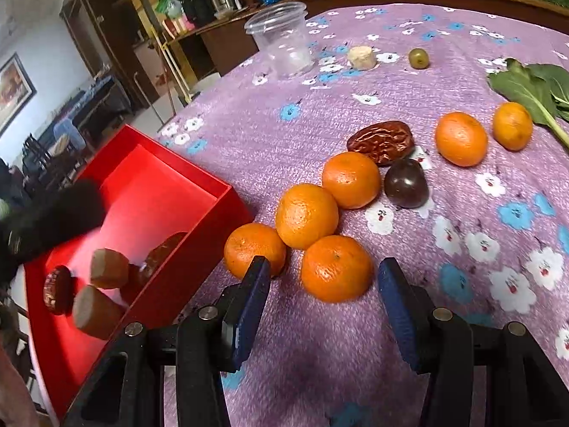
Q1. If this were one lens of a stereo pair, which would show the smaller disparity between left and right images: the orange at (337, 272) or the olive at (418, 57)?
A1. the olive

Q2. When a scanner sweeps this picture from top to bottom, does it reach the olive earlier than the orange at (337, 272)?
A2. yes

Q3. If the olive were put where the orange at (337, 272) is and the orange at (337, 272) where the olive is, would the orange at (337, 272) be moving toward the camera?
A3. no

